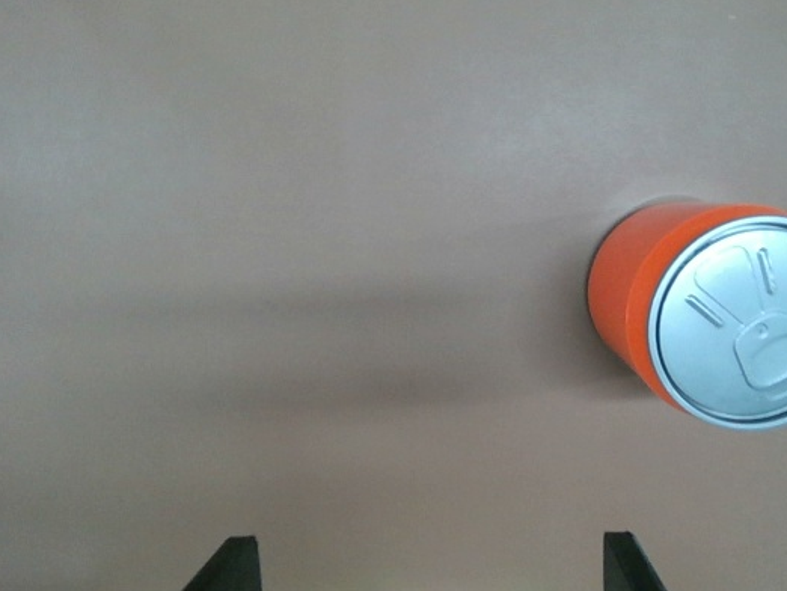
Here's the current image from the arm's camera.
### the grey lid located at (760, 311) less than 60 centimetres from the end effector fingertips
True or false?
True

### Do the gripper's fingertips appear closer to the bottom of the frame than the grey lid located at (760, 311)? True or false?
True

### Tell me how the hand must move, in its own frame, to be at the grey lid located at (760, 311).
Right 22.9 centimetres, then up 4.2 centimetres, then forward 27.3 centimetres

